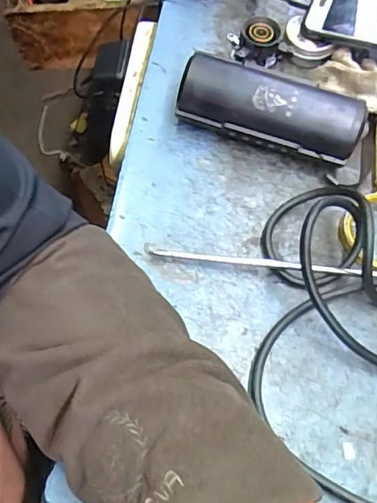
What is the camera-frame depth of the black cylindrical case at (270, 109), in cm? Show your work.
Edge pixels: (180, 82), (362, 136)
True span parallel to the image plane ≈ 16.2 cm
Span in the image = √((362 - 180)² + (136 - 82)²) = 190 px
Focal length ≈ 490 px
Depth = focal length · true span / span in the image = 490 · 16.2 / 190 = 41.8 cm
